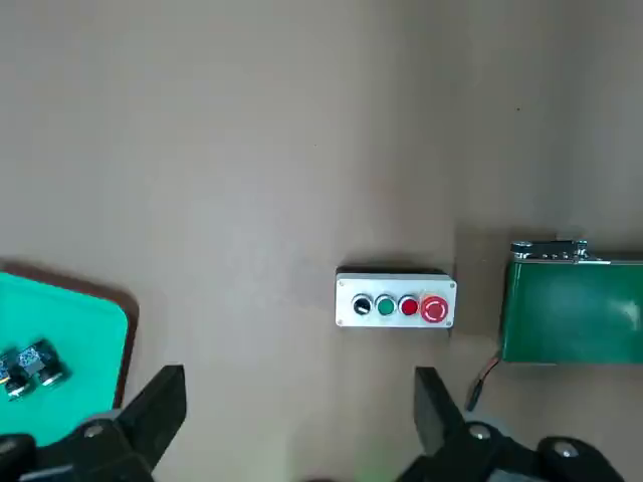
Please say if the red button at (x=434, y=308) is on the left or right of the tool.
right
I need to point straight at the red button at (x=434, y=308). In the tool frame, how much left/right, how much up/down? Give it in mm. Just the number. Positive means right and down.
(156, 84)
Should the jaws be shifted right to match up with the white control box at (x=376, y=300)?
Yep.
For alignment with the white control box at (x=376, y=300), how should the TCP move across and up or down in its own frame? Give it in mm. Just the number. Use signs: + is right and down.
(76, 75)
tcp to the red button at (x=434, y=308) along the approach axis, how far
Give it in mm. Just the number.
379
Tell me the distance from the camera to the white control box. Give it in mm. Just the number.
551
